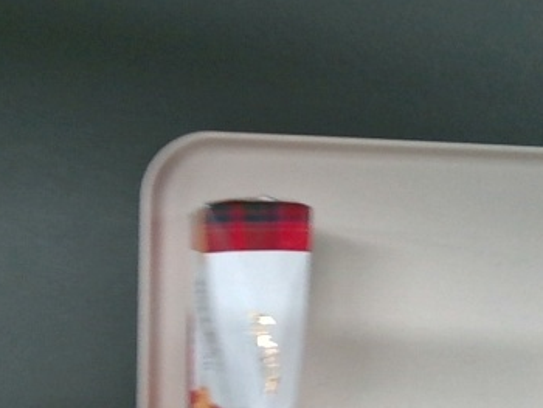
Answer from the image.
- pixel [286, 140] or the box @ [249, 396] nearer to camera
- the box @ [249, 396]
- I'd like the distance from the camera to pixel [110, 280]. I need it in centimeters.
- 30.9 cm
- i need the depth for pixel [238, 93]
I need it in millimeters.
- 327 mm
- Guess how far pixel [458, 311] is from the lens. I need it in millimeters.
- 333 mm
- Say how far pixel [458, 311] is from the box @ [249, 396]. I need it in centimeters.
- 15.6 cm
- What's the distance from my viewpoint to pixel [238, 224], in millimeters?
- 233 mm
